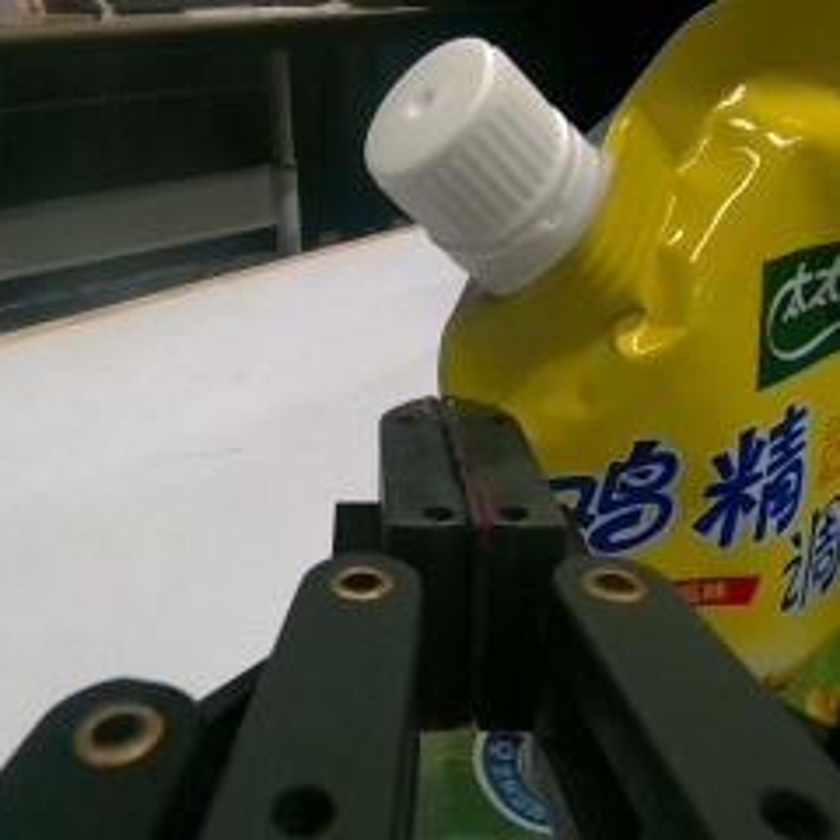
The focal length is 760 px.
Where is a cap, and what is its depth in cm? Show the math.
Pixel: (484, 159)
Edge pixels: (423, 227), (545, 101)
Span in pixels = √((545 − 423)² + (227 − 101)²) = 175 px
True span ≈ 2.2 cm
Distance from the camera = focal length × true span / span in pixels = 760 × 2.2 / 175 = 9.6 cm
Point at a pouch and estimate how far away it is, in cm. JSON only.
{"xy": [813, 351], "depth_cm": 11.8}
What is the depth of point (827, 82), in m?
0.11
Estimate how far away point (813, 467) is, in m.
0.12
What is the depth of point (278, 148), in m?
1.76
